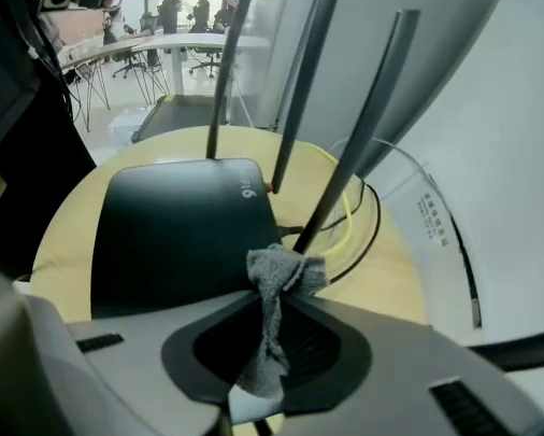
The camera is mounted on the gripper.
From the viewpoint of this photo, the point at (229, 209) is 15 cm away.
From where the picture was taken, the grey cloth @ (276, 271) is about 10 cm away.
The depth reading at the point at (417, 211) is 26 cm.
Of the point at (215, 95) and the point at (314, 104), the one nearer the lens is the point at (215, 95).
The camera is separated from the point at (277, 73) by 24 cm.
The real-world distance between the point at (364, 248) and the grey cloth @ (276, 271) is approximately 18 cm.
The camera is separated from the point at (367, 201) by 27 cm.
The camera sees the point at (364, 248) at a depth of 22 cm.
